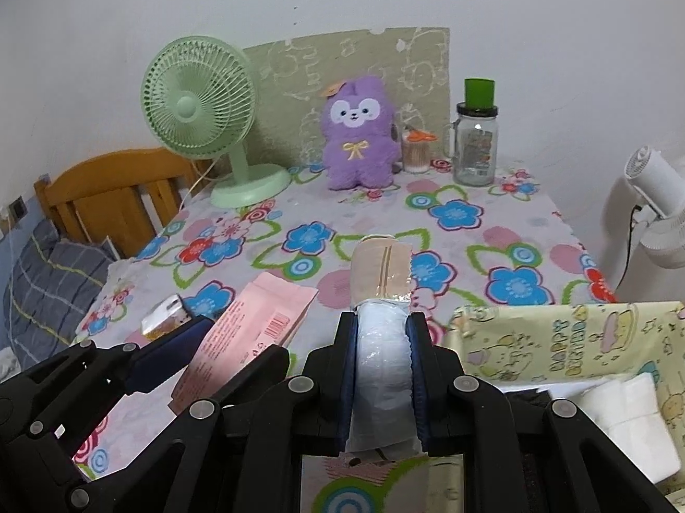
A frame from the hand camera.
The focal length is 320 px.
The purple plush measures 122 millimetres across.
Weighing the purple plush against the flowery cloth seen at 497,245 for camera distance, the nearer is the flowery cloth.
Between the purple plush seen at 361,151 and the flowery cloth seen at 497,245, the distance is 277 millimetres.
